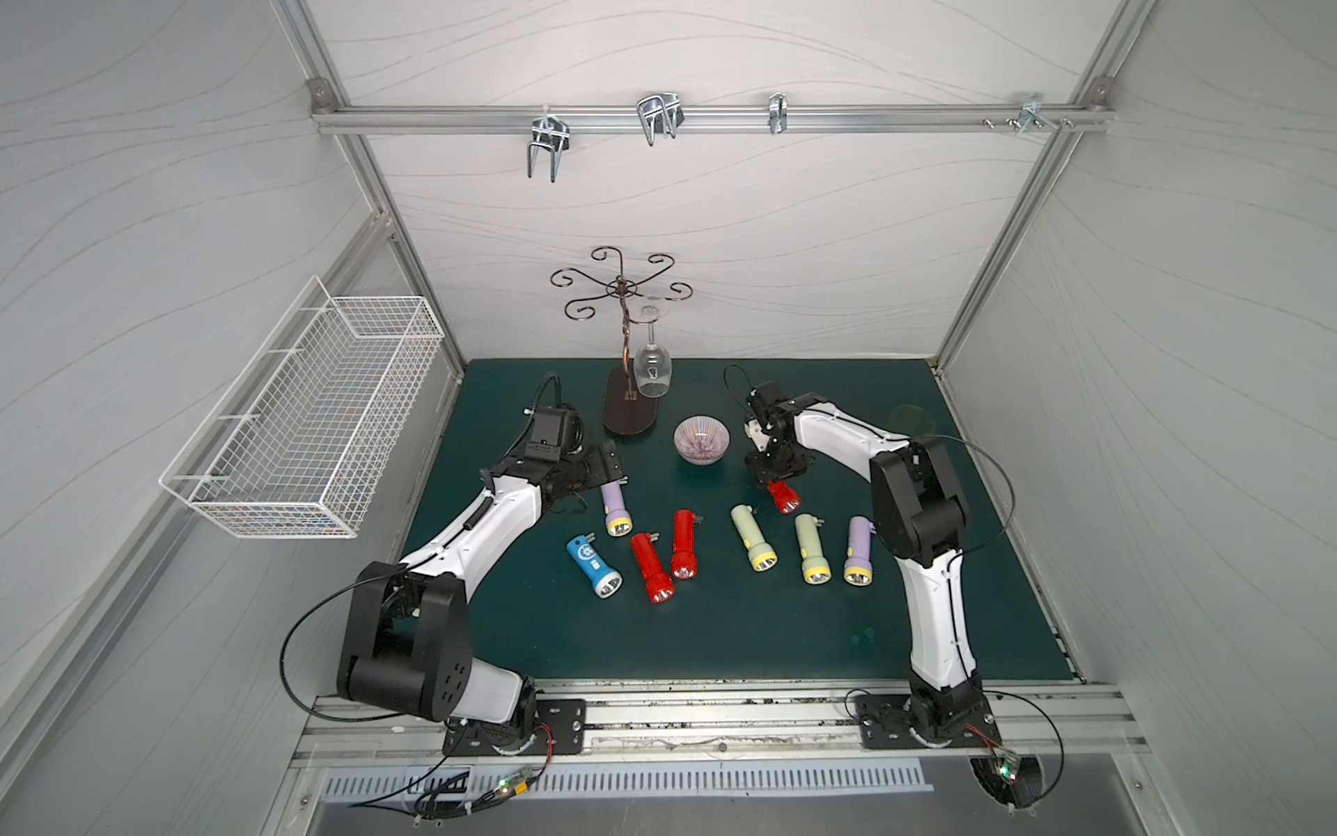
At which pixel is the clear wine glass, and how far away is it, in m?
(650, 360), 0.910 m
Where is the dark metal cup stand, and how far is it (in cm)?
(625, 412), 113.7 cm
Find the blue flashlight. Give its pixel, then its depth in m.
(606, 583), 0.860 m
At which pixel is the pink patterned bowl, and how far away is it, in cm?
(699, 440), 107.5 cm
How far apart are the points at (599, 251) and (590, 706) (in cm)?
79.0
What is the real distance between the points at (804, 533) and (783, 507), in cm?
6.8
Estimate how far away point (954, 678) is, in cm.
64.6
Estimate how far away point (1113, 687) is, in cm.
79.7
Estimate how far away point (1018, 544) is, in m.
0.997
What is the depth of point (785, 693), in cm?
79.0
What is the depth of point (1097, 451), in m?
0.814
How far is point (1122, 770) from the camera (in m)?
0.722
